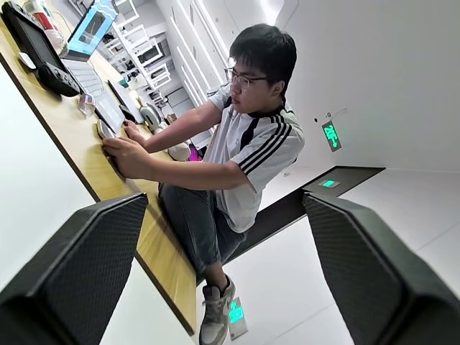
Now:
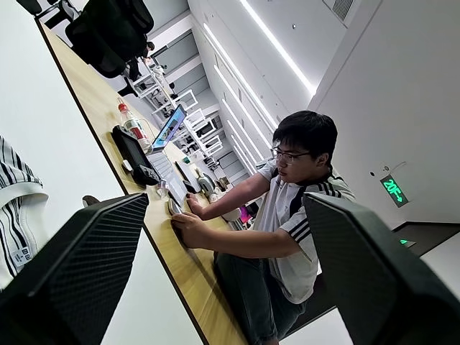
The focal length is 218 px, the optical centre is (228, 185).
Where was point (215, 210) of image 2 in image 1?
[160, 142]
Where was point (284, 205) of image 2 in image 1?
[235, 138]
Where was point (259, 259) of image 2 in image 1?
[206, 192]
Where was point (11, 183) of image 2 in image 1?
out of view
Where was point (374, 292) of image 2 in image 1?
on the gripper
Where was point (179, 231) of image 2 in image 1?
[113, 158]
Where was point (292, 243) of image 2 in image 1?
[241, 175]
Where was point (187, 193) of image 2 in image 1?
[125, 121]
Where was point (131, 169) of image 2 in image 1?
[35, 68]
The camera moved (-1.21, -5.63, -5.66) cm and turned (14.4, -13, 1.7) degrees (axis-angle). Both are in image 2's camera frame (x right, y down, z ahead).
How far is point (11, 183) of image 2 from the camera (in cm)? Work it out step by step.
Same point in image 1: out of view, so can't triangulate
Depth ≈ 24.4 cm
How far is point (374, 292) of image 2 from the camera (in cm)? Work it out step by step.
Same point in image 1: it moves with the camera, so can't triangulate
Depth ≈ 5.7 cm
